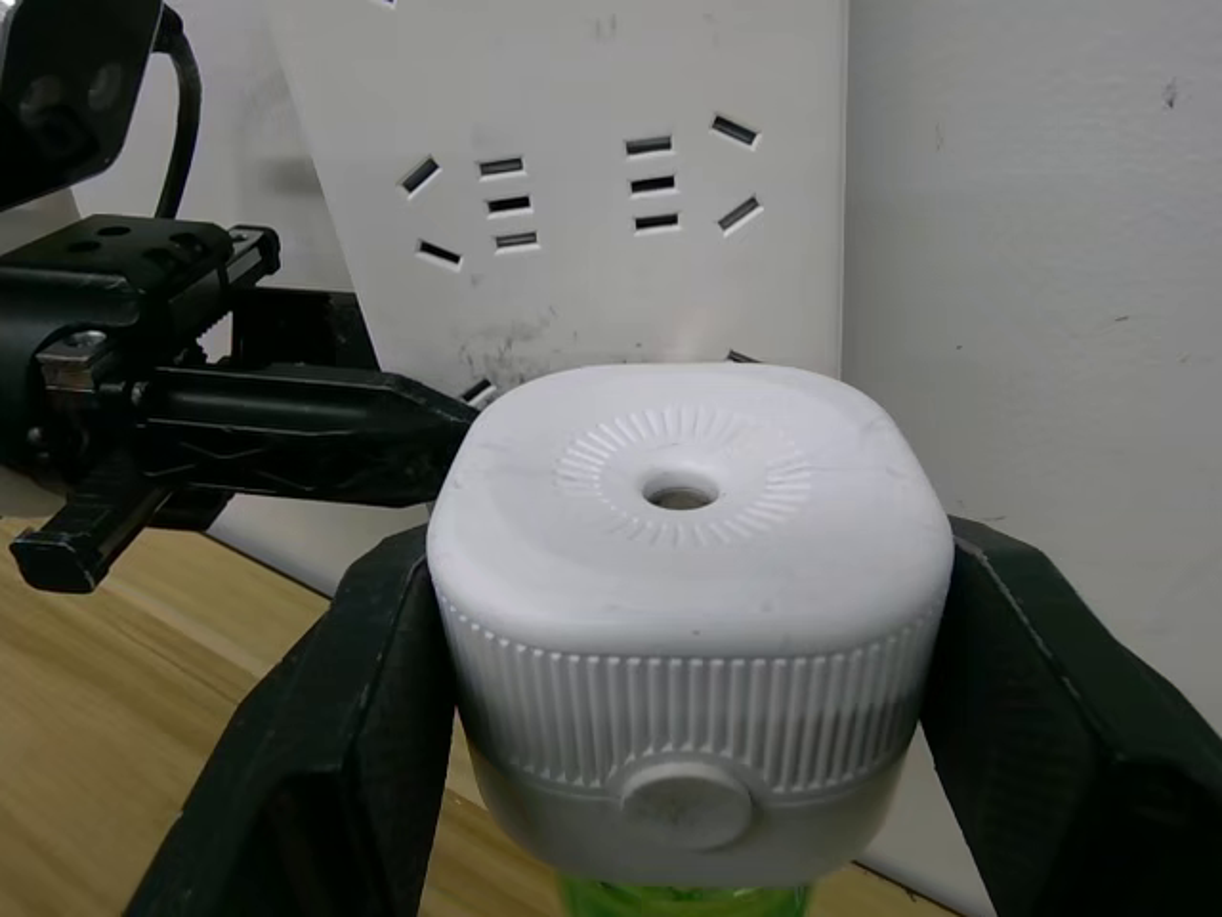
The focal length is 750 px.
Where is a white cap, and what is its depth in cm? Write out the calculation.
Pixel: (690, 562)
Edge pixels: (445, 624), (936, 624)
Span in pixels = 936 − 445 = 491 px
True span ≈ 4.9 cm
Distance = focal length × true span / span in pixels = 750 × 4.9 / 491 = 7.5 cm
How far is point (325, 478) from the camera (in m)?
0.135
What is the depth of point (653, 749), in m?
0.070
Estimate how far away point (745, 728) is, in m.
0.070
